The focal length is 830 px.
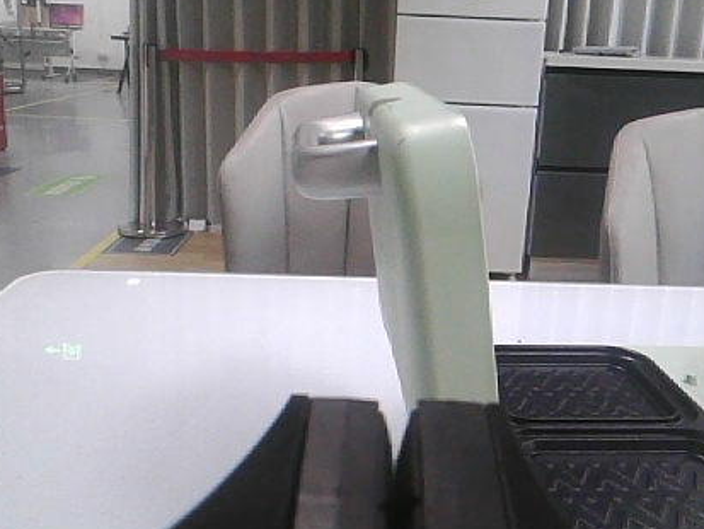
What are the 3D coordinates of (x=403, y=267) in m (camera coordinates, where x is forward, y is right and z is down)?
(0.318, 0.020, 0.001)

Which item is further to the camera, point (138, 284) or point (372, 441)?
point (138, 284)

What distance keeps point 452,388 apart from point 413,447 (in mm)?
231

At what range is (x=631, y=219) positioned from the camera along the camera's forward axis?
51.68 inches

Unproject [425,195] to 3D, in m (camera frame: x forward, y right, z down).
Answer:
(0.304, 0.027, -0.025)

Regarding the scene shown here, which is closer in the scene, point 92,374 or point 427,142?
point 427,142

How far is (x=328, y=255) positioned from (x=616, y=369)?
1095 mm

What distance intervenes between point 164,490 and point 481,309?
11.11 inches

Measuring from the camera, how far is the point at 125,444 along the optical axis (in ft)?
1.861

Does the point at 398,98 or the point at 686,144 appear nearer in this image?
the point at 398,98

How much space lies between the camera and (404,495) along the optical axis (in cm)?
9.3

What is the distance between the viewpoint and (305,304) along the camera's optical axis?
2.800ft

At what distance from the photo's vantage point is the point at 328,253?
1638 millimetres

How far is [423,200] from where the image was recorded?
0.304m

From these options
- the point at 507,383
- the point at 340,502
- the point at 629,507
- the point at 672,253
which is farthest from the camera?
the point at 672,253

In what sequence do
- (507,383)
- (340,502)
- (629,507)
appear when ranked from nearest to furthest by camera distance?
1. (340,502)
2. (629,507)
3. (507,383)

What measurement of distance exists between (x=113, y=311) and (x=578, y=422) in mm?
497

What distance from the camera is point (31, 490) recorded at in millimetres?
511

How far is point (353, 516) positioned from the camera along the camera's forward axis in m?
0.088

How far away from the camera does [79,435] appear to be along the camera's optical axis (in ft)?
1.899

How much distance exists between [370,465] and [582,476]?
364 millimetres

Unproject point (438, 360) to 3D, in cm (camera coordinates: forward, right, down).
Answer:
(32.1, 3.4, 3.7)

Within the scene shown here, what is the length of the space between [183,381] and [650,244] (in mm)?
919
